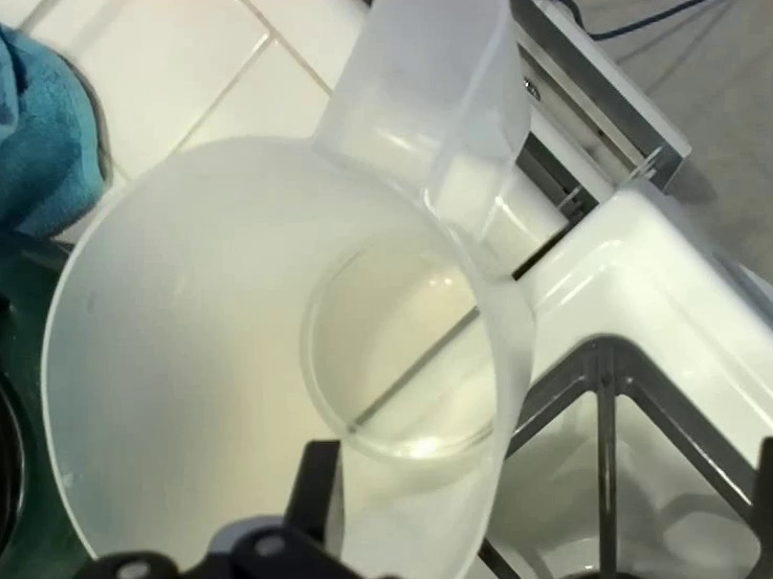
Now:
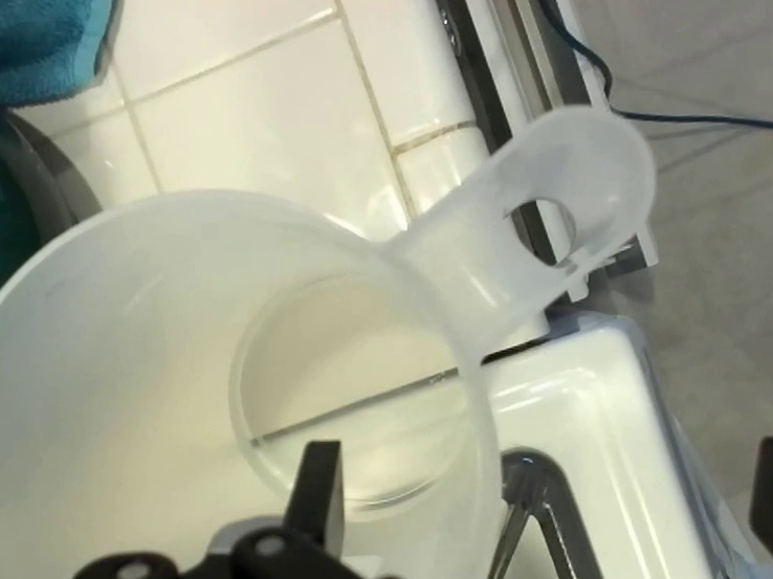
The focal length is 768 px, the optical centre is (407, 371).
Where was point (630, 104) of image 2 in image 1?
[611, 24]
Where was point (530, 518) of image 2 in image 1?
[619, 396]
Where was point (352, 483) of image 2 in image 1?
[444, 433]
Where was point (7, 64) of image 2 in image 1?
[35, 202]
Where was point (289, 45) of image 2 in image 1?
[245, 81]
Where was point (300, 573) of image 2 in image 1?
on the gripper
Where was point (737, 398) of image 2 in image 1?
out of view
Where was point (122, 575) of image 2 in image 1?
on the gripper
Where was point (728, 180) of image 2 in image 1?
[740, 50]
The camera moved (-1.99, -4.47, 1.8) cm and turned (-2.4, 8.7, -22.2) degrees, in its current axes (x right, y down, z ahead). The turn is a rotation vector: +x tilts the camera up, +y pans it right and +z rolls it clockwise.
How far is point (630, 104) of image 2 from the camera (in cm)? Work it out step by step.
Match in image 1: (611, 24)
Lens distortion: small
With the camera's turn undone = (611, 24) rotated by (2.4, -8.7, 22.2) degrees = (613, 80)
Disparity in y = 80 − 104 = -24 px
Pixels from centre = 80 − 371 = -291 px
Depth = (focal length × move down − pixels from centre × move ahead) / disparity = (768 × (-4.47) − (-291) × 1.8) / (-24) = (-3432.96 − (-523.8)) / (-24) = -2909.16 / (-24) = 121.2 cm
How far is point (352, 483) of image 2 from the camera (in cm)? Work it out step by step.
Match in image 1: (444, 433)
Lens distortion: small
With the camera's turn undone = (444, 433) rotated by (2.4, -8.7, 22.2) degrees = (310, 389)
Disparity in y = 389 − 483 = -94 px
Pixels from centre = 389 − 371 = 18 px
Depth = (focal length × move down − pixels from centre × move ahead) / disparity = (768 × (-4.47) − 18 × 1.8) / (-94) = (-3432.96 − 32.4) / (-94) = -3465.36 / (-94) = 36.9 cm
